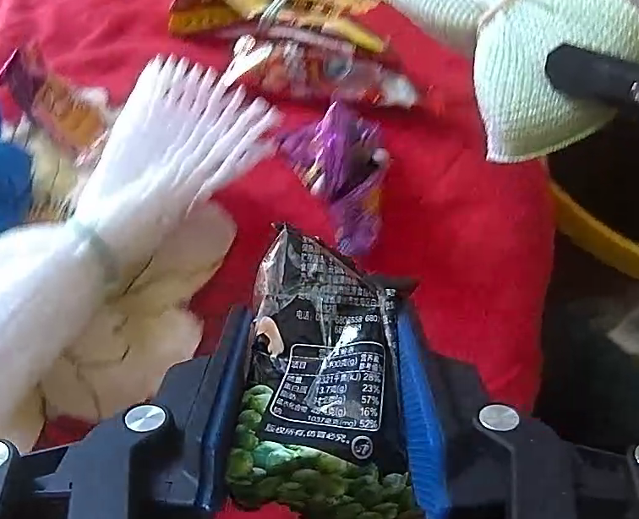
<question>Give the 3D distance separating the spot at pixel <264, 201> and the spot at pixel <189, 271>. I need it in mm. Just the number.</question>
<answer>45</answer>
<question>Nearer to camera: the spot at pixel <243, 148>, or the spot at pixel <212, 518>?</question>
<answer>spot at pixel <212, 518></answer>
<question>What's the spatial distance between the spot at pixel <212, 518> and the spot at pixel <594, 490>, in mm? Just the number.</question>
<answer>57</answer>
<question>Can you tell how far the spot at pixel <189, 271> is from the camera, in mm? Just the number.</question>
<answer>178</answer>
